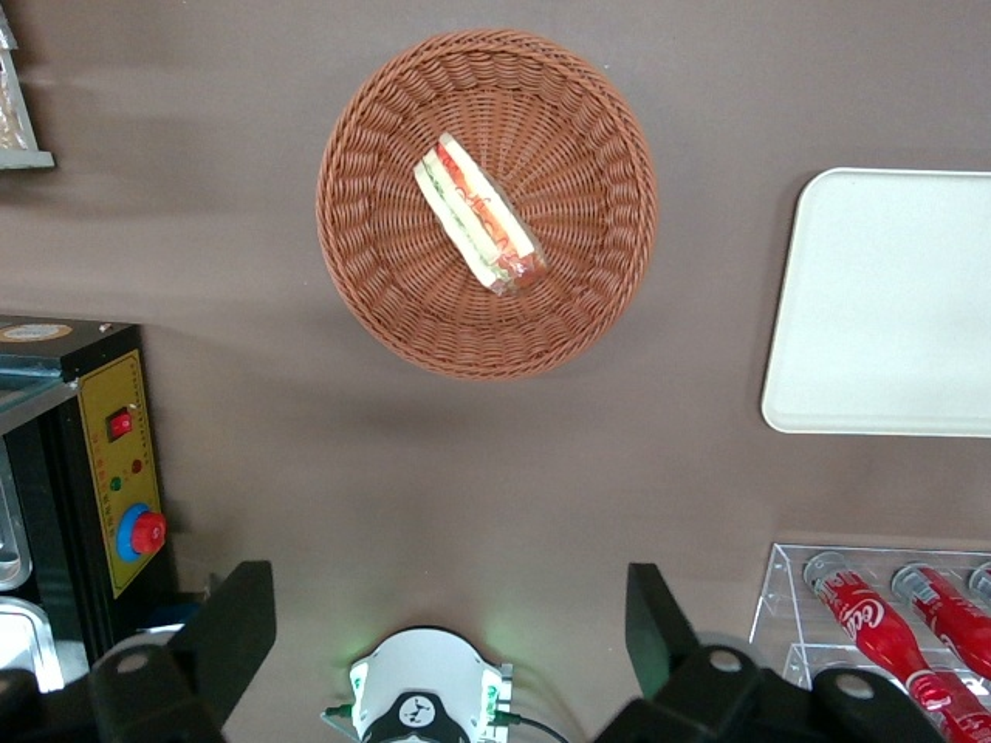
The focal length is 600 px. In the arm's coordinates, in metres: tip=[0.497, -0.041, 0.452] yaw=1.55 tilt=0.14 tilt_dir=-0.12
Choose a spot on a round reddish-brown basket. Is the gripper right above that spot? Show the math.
Round reddish-brown basket: at (372, 294)
Spot straight below the gripper: (490, 295)
Error right in the picture ≈ -0.108 m
Error up in the picture ≈ 0.006 m
Picture right, in the arm's axes = (cos(yaw), sin(yaw)) = (cos(1.55), sin(1.55)) = (0.021, 1.000)
Picture up, in the arm's axes = (-sin(yaw), cos(yaw)) = (-1.000, 0.021)
Move = error right × picture right + error up × picture up = -0.108 × (0.021, 1.000) + 0.006 × (-1.000, 0.021) = (-0.008, -0.108) m
New position = tip + move = (0.497, -0.041) + (-0.008, -0.108) = (0.489, -0.149) m
Length of the move = √((-0.008)² + (-0.108)²) = 0.108 m
Lined up (within 0.02 m)? 0.108 ≥ 0.02, so no
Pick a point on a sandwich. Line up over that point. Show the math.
Sandwich: at (477, 214)
Spot straight below the gripper: (490, 295)
Error right in the picture ≈ -0.008 m
Error up in the picture ≈ 0.079 m
Picture right, in the arm's axes = (cos(yaw), sin(yaw)) = (cos(1.55), sin(1.55)) = (0.021, 1.000)
Picture up, in the arm's axes = (-sin(yaw), cos(yaw)) = (-1.000, 0.021)
Move = error right × picture right + error up × picture up = -0.008 × (0.021, 1.000) + 0.079 × (-1.000, 0.021) = (-0.079, -0.006) m
New position = tip + move = (0.497, -0.041) + (-0.079, -0.006) = (0.418, -0.047) m
Length of the move = √((-0.079)² + (-0.006)²) = 0.079 m
Lined up to begin with (within 0.02 m)? 0.079 ≥ 0.02, so no
